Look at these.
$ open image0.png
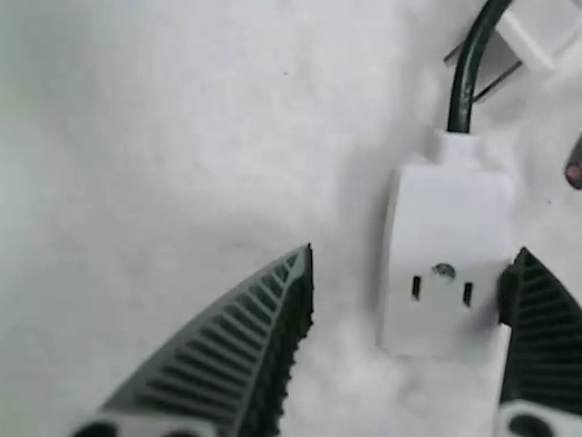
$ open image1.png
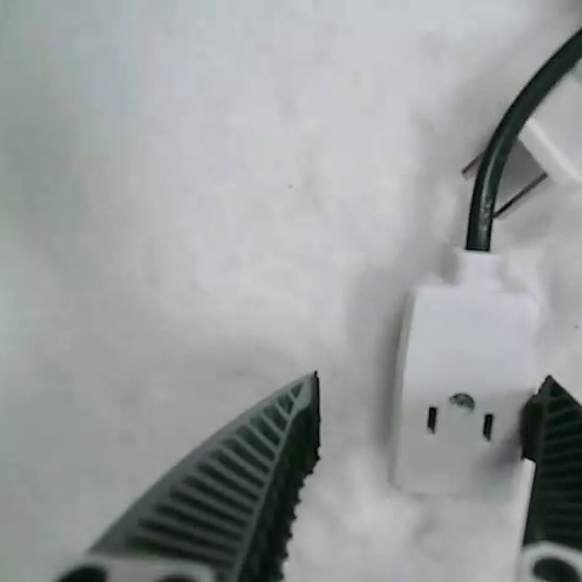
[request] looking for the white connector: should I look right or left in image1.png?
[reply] right
